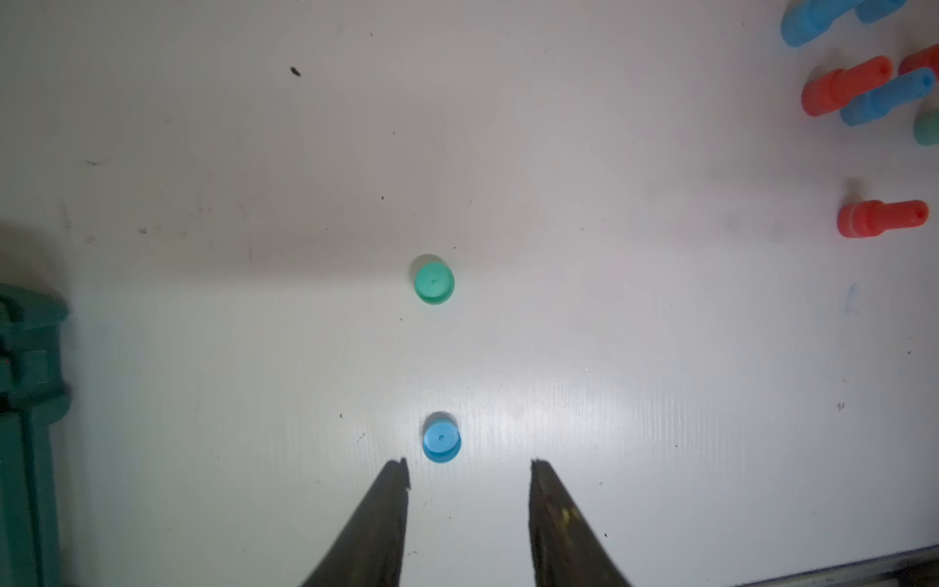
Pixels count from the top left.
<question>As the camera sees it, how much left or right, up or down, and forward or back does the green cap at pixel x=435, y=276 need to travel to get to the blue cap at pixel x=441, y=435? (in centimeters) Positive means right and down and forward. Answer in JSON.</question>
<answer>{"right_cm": 0.4, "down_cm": 10.2, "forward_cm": 0.6}</answer>
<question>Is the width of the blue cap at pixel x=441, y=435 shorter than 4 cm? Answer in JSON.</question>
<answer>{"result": true}</answer>
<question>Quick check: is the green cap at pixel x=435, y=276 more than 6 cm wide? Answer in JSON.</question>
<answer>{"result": false}</answer>
